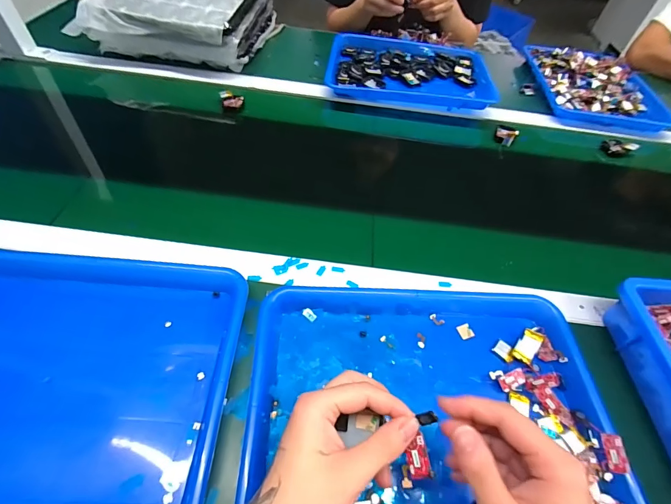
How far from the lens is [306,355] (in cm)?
36.2

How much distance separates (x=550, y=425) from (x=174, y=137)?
5.834ft

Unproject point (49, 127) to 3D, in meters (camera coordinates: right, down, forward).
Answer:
(-0.619, -0.269, 0.767)

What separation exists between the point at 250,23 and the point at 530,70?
637 mm

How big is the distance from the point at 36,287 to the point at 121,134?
0.980 m

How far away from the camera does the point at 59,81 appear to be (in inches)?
29.24

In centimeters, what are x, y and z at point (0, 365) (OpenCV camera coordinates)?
(-39.0, 13.2, 41.3)

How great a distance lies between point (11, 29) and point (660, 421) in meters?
1.105

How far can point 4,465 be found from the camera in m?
0.408

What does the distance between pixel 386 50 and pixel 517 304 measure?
0.613 metres

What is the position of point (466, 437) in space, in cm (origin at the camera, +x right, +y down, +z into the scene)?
(8.3, 11.7, 22.4)

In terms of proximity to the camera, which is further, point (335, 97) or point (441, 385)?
point (335, 97)

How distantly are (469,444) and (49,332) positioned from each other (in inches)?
20.07

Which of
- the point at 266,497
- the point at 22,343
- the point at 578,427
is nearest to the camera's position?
the point at 266,497

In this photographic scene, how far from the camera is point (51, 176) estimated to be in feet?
2.679

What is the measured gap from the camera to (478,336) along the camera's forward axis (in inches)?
15.52

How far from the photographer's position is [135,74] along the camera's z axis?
2.427ft

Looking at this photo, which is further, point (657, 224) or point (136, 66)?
point (657, 224)

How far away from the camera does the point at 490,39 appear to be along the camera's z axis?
5.034 ft

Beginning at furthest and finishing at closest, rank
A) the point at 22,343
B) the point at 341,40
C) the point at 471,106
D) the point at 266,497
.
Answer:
the point at 341,40 > the point at 471,106 > the point at 22,343 > the point at 266,497

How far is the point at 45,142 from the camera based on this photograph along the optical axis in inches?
30.47

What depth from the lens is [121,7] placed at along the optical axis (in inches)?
25.00

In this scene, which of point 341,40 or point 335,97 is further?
point 341,40
